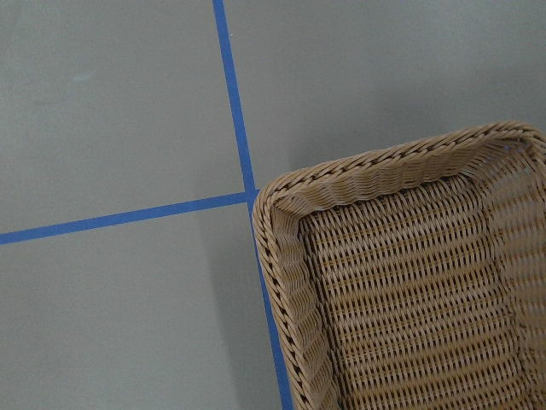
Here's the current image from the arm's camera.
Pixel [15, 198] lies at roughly 15.0 in from the camera.
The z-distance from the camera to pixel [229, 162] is 15.0 in.
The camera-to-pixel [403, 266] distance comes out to 14.0 in.
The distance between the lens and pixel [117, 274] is 14.7 in.
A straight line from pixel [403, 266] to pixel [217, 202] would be 7.1 in long.
